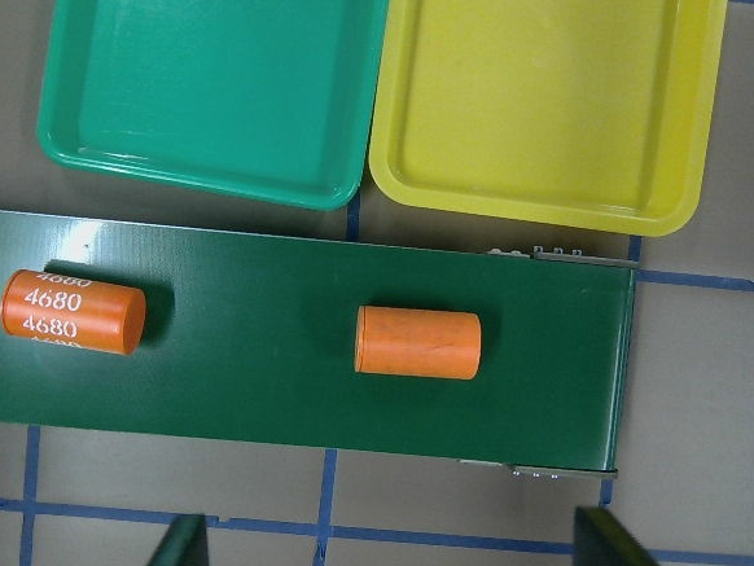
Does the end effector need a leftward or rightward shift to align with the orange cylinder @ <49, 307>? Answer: The orange cylinder @ <49, 307>? left.
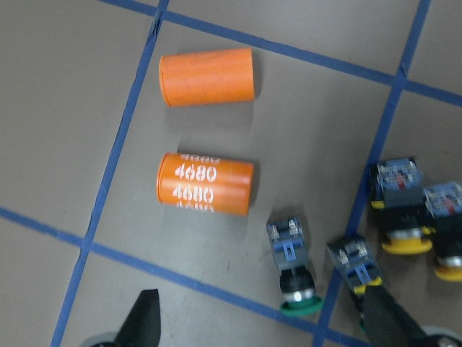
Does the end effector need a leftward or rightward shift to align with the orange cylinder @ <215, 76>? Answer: The orange cylinder @ <215, 76>? left.
